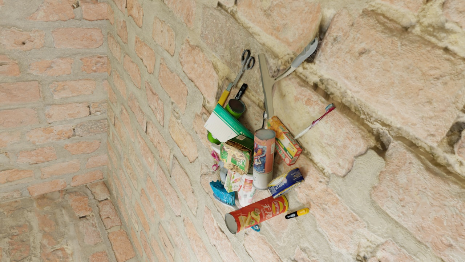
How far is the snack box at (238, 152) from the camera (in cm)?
119.6
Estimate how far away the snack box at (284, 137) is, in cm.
108.2
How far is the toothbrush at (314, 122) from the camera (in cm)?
96.6
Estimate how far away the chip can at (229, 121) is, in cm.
131.8
